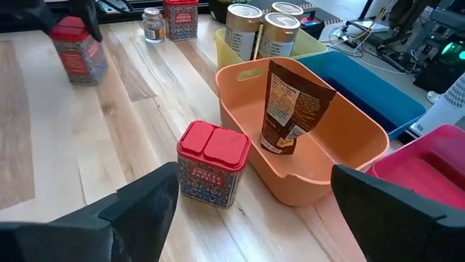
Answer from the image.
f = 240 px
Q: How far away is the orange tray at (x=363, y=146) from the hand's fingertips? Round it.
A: The separation between the fingertips and the orange tray at (x=363, y=146) measures 24 cm.
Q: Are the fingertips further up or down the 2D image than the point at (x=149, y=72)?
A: The fingertips are further down in the 2D image.
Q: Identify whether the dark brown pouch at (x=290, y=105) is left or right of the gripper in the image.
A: To grasp the dark brown pouch at (x=290, y=105), the jaws have to slide right.
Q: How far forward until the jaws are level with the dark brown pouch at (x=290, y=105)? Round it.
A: Along where the gripper points, the separation between its tips and the dark brown pouch at (x=290, y=105) is 17 cm.
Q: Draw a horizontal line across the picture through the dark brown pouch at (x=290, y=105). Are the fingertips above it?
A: No.
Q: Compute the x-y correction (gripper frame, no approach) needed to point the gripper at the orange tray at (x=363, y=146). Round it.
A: To line the gripper up with the orange tray at (x=363, y=146) in its own frame, it should move 15 cm right and 6 cm down.
